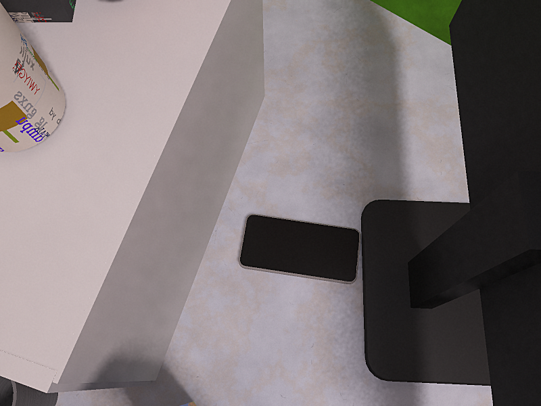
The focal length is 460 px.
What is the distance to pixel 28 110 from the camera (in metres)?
0.310

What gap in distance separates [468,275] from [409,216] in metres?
0.207

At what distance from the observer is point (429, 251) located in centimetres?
49.1

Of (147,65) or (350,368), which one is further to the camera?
(350,368)

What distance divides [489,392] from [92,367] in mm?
434

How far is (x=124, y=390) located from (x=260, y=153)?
1.104ft

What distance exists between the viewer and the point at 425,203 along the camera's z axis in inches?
23.44

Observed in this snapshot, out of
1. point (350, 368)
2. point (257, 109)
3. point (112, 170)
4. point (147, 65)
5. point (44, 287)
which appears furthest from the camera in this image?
point (257, 109)

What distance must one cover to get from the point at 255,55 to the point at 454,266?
31.5 centimetres

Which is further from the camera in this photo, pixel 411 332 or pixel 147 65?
pixel 411 332

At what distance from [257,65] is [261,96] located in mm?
79

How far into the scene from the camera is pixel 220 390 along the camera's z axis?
52.7 centimetres

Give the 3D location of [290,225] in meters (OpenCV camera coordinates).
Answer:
(0.025, 0.029, 0.587)

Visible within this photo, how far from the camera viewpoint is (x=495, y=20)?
416 millimetres

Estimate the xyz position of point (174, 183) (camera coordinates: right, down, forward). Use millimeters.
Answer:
(-81, -17, 389)

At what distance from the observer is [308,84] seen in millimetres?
671

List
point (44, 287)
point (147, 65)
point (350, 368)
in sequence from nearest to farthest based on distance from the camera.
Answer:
point (44, 287)
point (147, 65)
point (350, 368)

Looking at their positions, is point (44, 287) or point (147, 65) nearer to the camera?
point (44, 287)

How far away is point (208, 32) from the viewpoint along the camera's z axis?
0.381m

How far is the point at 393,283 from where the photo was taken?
0.559 m

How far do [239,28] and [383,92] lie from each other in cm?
29.7

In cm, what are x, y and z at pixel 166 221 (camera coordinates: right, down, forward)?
(-9.0, 1.6, 39.9)

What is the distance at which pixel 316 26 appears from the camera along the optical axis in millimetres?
708
